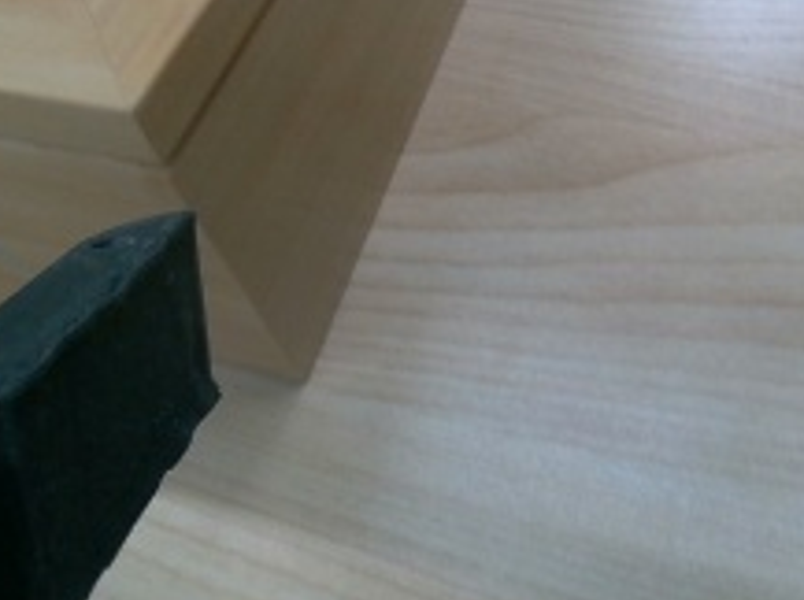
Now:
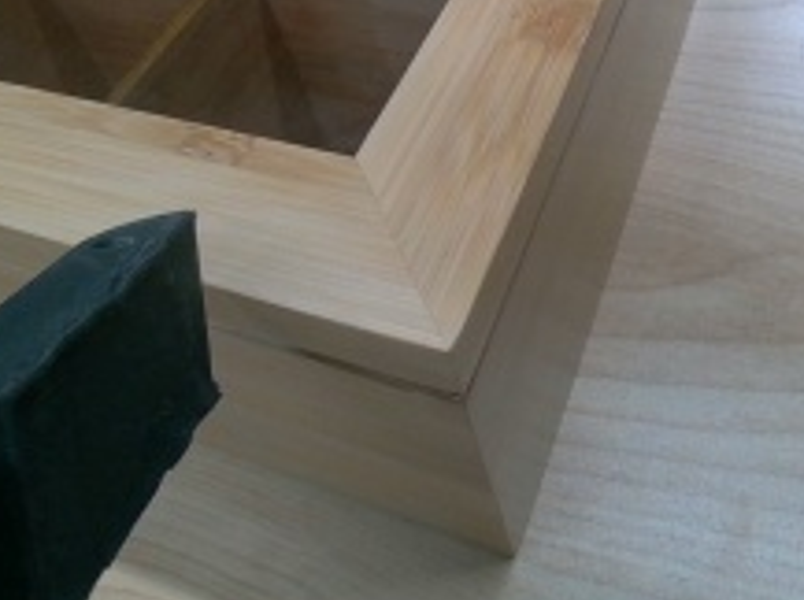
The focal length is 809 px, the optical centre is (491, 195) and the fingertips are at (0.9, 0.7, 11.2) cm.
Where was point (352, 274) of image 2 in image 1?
[54, 60]
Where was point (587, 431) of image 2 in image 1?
[380, 274]
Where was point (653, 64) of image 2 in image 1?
out of view
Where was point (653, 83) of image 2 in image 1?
out of view
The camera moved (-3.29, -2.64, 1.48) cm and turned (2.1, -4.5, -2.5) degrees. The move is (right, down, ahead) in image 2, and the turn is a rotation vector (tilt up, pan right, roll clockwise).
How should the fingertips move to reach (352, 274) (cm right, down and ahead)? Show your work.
In image 1: (54, 60)
Lens distortion: small
With the camera's turn undone = (54, 60) rotated by (-2.1, 4.5, 2.5) degrees = (140, 78)
Parallax in x = 140 - 352 = -212 px
Pixels from centre = 140 - 491 = -351 px
Depth = (focal length * move right - pixels from centre * move ahead) / parallax = (809 * (-3.29) - (-351) * 1.48) / (-212) = (-2661.61 - (-519.48)) / (-212) = -2142.13 / (-212) = 10.1 cm
Right of the camera = (x - centre x) * depth / focal length = (352 - 491) * 10.1 / 809 = -1.7 cm
Down from the camera = (y - centre y) * depth / focal length = (274 - 195) * 10.1 / 809 = 1.0 cm
From the fingertips = (right, down, depth) - fingertips = (-1.7, 1.0, 10.1) - (0.9, 0.7, 11.2) = (-2.6, 0.3, -1.1) cm
Between the fingers? maybe
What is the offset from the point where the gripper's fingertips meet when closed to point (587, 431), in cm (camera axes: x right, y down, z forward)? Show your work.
In image 1: (380, 274)
Lens distortion: small
With the camera's turn undone = (380, 274) rotated by (-2.1, 4.5, 2.5) degrees = (440, 300)
Parallax in x = 440 - 587 = -147 px
Pixels from centre = 440 - 491 = -51 px
Depth = (focal length * move right - pixels from centre * move ahead) / parallax = (809 * (-3.29) - (-51) * 1.48) / (-147) = (-2661.61 - (-75.48)) / (-147) = -2586.13 / (-147) = 17.6 cm
Right of the camera = (x - centre x) * depth / focal length = (587 - 491) * 17.6 / 809 = 2.1 cm
Down from the camera = (y - centre y) * depth / focal length = (431 - 195) * 17.6 / 809 = 5.1 cm
From the fingertips = (right, down, depth) - fingertips = (2.1, 5.1, 17.6) - (0.9, 0.7, 11.2) = (1.2, 4.4, 6.4) cm
Between the fingers? no
